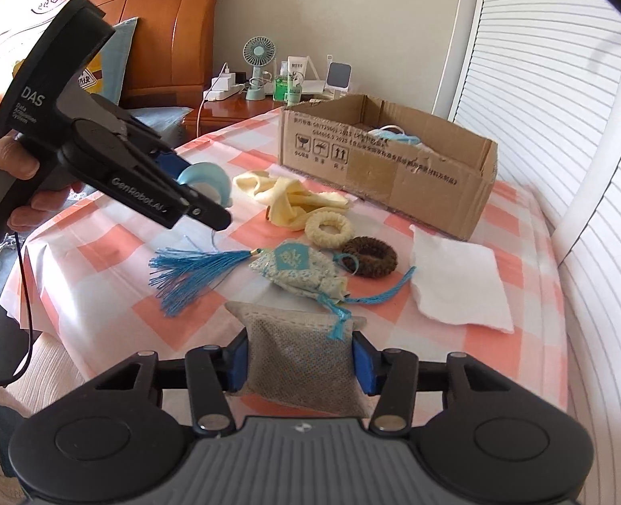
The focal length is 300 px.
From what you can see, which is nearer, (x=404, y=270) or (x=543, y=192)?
(x=404, y=270)

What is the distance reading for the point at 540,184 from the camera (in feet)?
1.468

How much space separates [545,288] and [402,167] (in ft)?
0.703

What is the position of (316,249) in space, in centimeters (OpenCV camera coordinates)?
(0.5, -0.2, 24.2)

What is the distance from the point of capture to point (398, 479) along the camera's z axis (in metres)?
0.039

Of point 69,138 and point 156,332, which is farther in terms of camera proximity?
point 156,332

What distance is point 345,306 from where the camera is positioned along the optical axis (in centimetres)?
22.1

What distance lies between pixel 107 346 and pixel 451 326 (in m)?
0.256

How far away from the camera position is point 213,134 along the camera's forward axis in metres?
0.447

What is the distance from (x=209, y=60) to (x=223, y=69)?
147 millimetres

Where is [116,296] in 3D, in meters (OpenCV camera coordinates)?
(-0.152, 0.033, 0.197)

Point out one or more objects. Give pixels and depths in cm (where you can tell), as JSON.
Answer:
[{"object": "pale blue patterned drawstring bag", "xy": [300, 270], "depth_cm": 22.1}, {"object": "folded white cloth", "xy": [457, 275], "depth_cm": 25.2}, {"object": "cream hair ring", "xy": [328, 228]}, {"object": "brown hair ring", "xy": [369, 252]}, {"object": "crumpled yellow cloth", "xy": [288, 196], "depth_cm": 27.6}, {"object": "grey mesh pouch", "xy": [303, 359]}]

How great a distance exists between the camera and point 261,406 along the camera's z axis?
0.491ft

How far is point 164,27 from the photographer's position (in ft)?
2.221

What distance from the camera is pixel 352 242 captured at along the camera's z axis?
0.261 meters

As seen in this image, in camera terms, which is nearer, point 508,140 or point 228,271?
point 228,271

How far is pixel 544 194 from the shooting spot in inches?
17.14

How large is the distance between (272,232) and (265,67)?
779 mm
